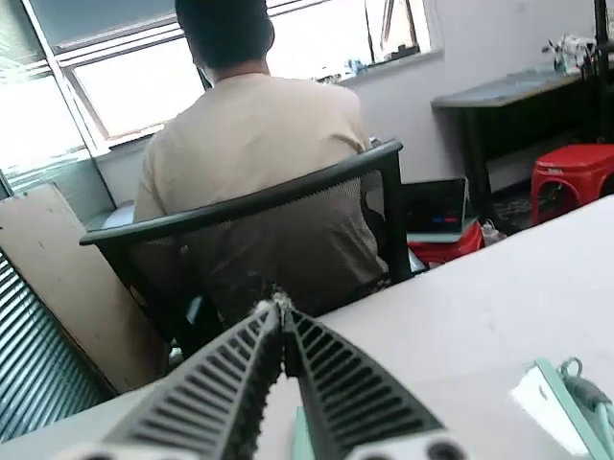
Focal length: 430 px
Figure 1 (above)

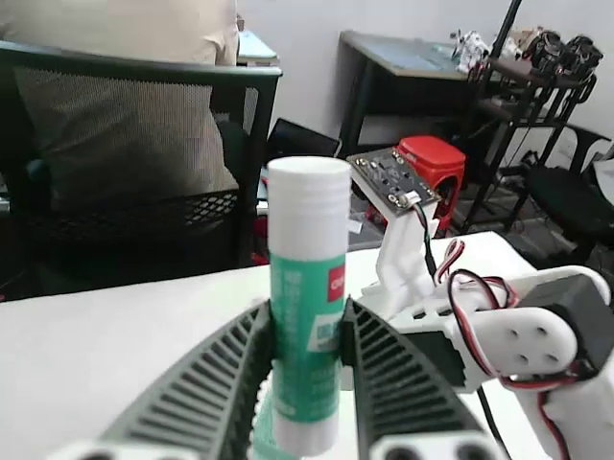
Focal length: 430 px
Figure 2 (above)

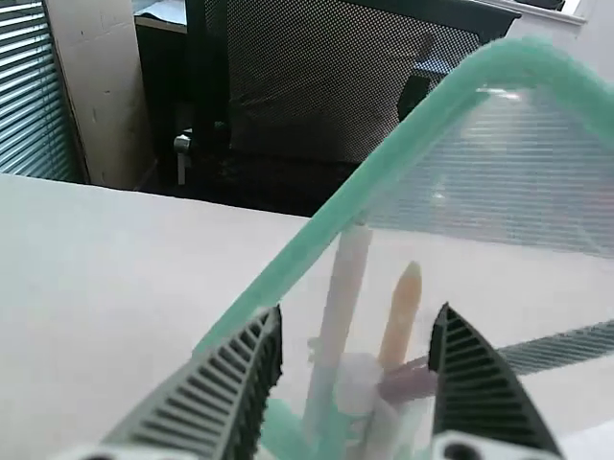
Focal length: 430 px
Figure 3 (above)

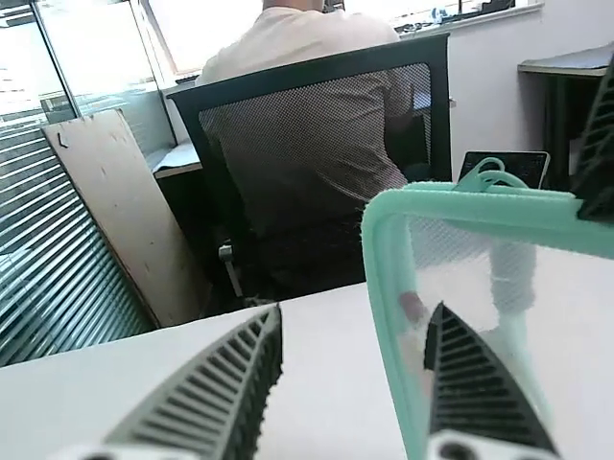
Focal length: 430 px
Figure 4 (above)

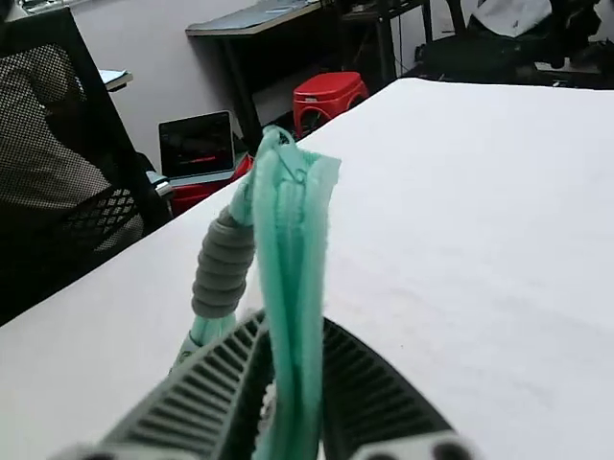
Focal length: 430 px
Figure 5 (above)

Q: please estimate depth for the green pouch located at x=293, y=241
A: 0.10 metres
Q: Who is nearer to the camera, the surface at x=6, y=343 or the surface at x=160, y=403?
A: the surface at x=160, y=403
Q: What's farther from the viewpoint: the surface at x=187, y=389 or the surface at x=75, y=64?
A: the surface at x=75, y=64
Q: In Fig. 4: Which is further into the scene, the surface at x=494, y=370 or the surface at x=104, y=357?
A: the surface at x=104, y=357
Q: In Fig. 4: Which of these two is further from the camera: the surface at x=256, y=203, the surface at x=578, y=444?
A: the surface at x=256, y=203
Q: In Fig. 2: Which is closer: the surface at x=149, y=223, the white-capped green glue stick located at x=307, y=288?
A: the white-capped green glue stick located at x=307, y=288
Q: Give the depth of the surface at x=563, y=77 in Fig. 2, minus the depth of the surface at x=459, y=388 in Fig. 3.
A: 1.95 metres
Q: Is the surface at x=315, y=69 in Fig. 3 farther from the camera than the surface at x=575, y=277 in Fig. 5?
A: yes
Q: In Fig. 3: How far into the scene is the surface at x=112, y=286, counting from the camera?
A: 0.35 metres
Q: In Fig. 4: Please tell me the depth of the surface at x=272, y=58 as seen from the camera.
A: 0.74 metres
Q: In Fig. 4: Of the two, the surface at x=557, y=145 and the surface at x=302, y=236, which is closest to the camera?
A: the surface at x=302, y=236
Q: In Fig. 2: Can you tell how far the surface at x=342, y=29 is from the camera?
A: 2.25 metres
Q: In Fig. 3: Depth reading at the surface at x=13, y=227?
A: 0.39 metres
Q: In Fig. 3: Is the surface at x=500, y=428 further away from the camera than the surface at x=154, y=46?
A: no
